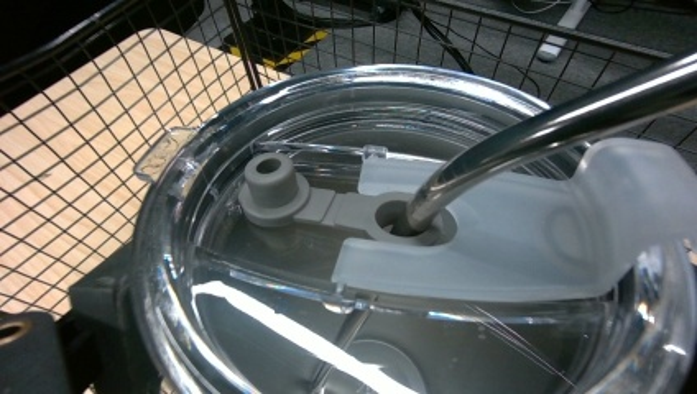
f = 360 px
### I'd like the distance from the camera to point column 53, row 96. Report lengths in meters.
Estimated at 0.380 m.

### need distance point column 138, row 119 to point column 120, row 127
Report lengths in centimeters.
approx 1.9 cm

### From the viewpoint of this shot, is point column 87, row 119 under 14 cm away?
no

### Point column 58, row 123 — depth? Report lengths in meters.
The camera is 0.356 m from point column 58, row 123.

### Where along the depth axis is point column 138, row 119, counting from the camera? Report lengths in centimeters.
36.0 cm from the camera.

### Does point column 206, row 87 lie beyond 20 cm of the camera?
yes

